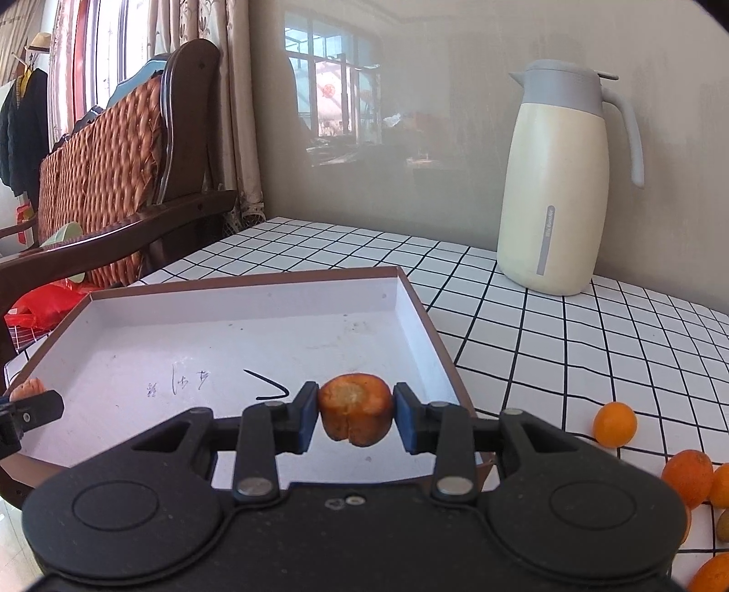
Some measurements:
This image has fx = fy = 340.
the checked tablecloth near (547,346) to the small orange fruit near (356,407) dist: 23.3 centimeters
spatial distance the spot at pixel (574,331) to the spot at pixel (526,185): 16.4 centimeters
the checked tablecloth near (547,346) or the small orange fruit near (356,407) in front: the small orange fruit
closest to lens, the spot at pixel (486,259) or the spot at pixel (574,331): the spot at pixel (574,331)
the spot at pixel (480,57) distance to camera: 36.8 centimeters
the spot at pixel (115,395) camera depth: 22.1 centimeters
the spot at pixel (526,185) z distance from camera: 32.0 centimeters
foreground pick, the spot at pixel (118,404) vs the spot at pixel (553,443): the spot at pixel (553,443)
